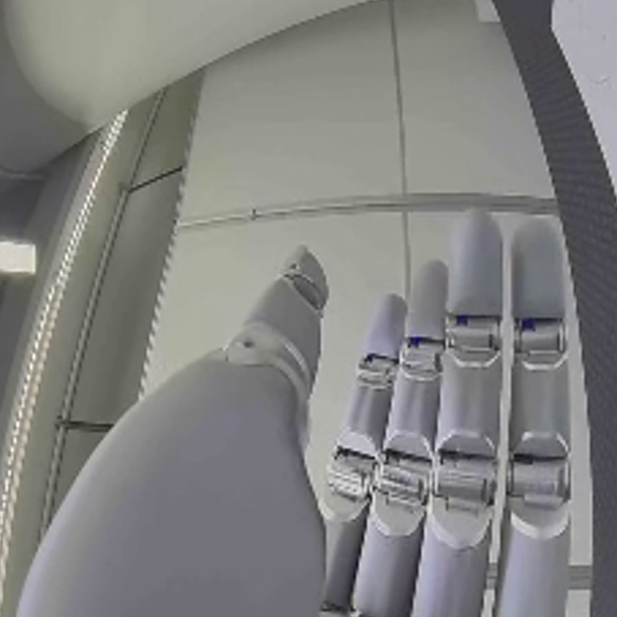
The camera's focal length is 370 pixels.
Determine the distance from the spot at [6, 44] to the spot at [25, 474].
A: 0.28 m
B: 0.86 m
C: 1.52 m
D: 0.49 m
C: 1.52 m
Tell me how far into the scene the spot at [357, 180] sits, measured from the camera.
A: 2.06 m
B: 1.15 m
C: 3.71 m
B: 1.15 m
What's the camera's distance to the spot at [6, 44]?
A: 0.59 m
B: 1.07 m
C: 1.92 m
D: 3.46 m
B: 1.07 m
The spot at [262, 161] — depth?
A: 2.15 m
B: 3.56 m
C: 1.29 m
C: 1.29 m
how far past the spot at [131, 50] is the spot at [150, 245], depth-wise
A: 0.43 m
B: 0.82 m
C: 0.22 m
D: 1.58 m
A: 0.43 m
the camera and the spot at [25, 474] more than 2.4 m apart?
A: Yes
B: No
B: No
Distance between the spot at [357, 180] and the spot at [262, 161] please
A: 0.36 m
B: 1.55 m
C: 0.95 m
D: 0.59 m
A: 0.36 m
Distance of the spot at [150, 245] relative to the spot at [183, 245]?
A: 0.86 m
B: 1.36 m
C: 2.15 m
D: 0.54 m
D: 0.54 m
